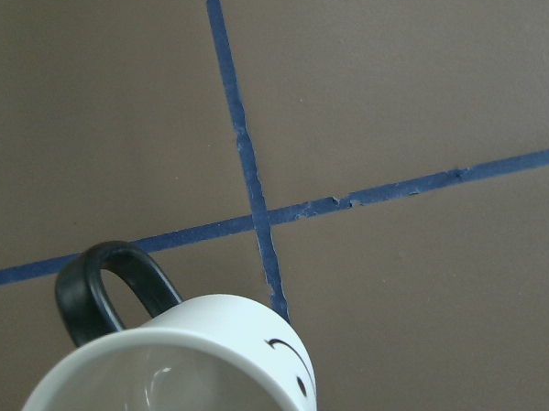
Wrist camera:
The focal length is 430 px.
The surface at 265,41 and the surface at 99,163 are 13.9 cm apart.
The surface at 336,63 lies at a distance from the surface at 282,261 of about 13.7 cm.
For the surface at 265,41 versus the surface at 174,303, the deeper object is the surface at 265,41.
The surface at 99,163 is at a depth of 28.7 cm.
Straight-line distance, the surface at 359,177 to the surface at 375,80: 6.7 cm.
